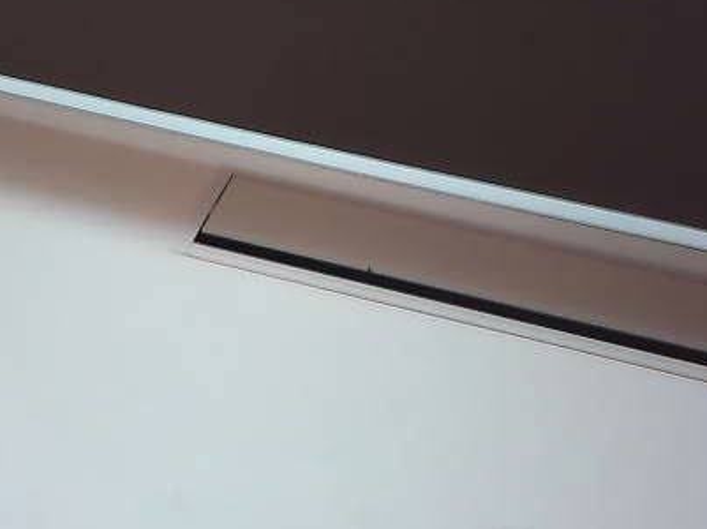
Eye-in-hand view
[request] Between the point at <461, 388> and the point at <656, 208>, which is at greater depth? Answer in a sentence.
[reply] Of the pair the point at <461, 388> and the point at <656, 208>, the one farther out is the point at <656, 208>.
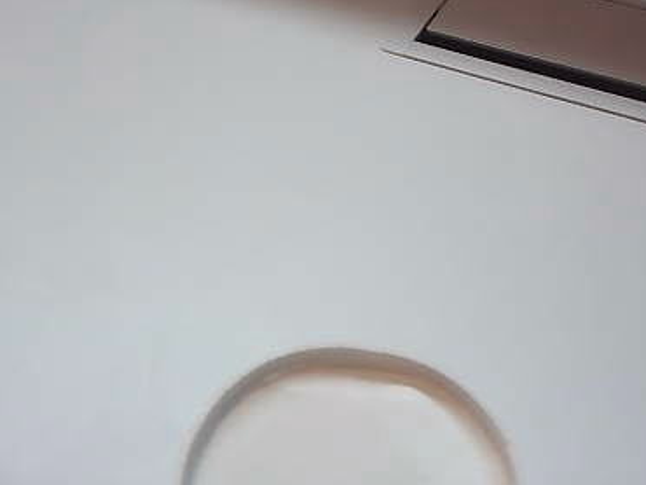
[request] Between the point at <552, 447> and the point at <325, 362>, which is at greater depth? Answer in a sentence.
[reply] Of the pair the point at <552, 447> and the point at <325, 362>, the one farther out is the point at <552, 447>.
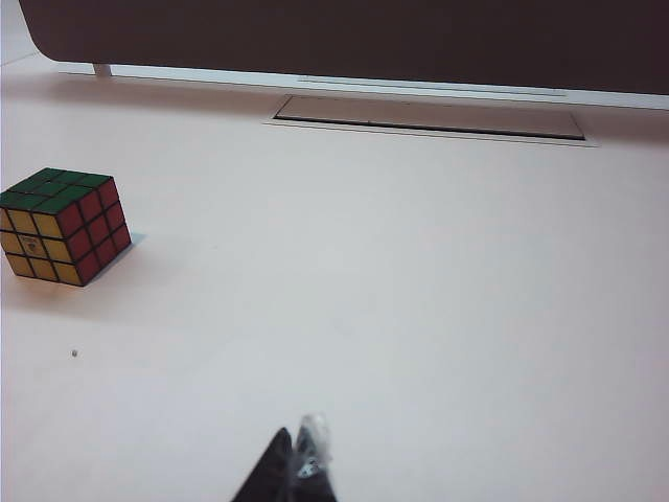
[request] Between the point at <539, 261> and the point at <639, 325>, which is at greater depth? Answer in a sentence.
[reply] Of the pair the point at <539, 261> and the point at <639, 325>, the one farther out is the point at <539, 261>.
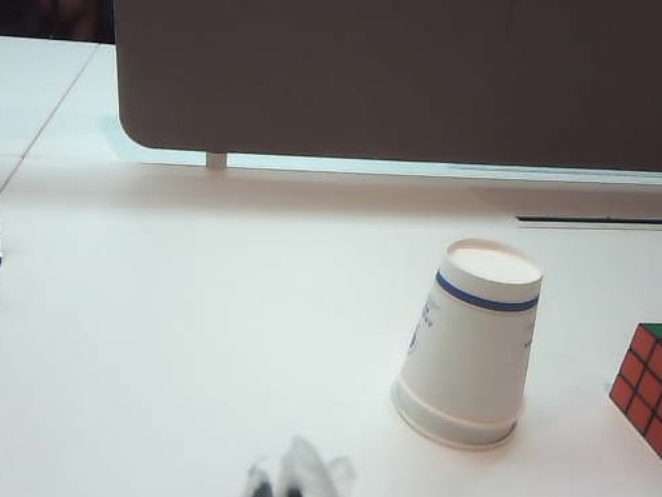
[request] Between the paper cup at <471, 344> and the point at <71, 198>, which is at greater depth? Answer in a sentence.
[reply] Of the pair the paper cup at <471, 344> and the point at <71, 198>, the one farther out is the point at <71, 198>.
